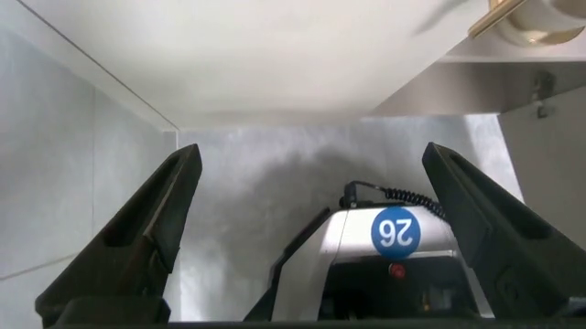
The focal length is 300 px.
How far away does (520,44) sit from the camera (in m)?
0.413

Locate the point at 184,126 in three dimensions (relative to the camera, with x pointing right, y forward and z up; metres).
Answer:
(-0.221, 0.615, 0.085)

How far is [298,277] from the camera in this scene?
21.04 inches

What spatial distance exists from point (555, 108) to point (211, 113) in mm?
696

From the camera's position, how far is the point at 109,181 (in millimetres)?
422

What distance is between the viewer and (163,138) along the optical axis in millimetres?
643

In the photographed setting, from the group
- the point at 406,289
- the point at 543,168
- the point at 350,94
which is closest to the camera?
the point at 350,94

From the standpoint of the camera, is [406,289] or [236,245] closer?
[406,289]

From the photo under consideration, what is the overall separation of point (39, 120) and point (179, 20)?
17.8cm

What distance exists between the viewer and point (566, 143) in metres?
0.612

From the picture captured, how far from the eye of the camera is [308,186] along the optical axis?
2.547 feet

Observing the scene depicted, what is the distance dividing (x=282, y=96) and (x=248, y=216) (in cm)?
40.3

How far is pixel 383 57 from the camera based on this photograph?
1.091 ft

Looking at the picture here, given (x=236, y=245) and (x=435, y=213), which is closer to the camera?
(x=435, y=213)

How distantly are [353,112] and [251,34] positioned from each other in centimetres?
33.2

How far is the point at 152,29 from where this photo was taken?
0.247m

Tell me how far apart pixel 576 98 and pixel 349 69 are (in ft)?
1.740

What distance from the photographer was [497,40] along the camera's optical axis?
1.350 feet

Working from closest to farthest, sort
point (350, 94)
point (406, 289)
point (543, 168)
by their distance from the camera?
point (350, 94), point (406, 289), point (543, 168)

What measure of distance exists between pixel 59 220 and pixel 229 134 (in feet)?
1.534

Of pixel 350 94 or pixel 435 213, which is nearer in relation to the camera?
pixel 350 94

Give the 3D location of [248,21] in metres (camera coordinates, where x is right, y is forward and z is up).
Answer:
(-0.035, 0.241, 0.119)

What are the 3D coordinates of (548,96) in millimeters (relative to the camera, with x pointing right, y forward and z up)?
(546, 630, 152)
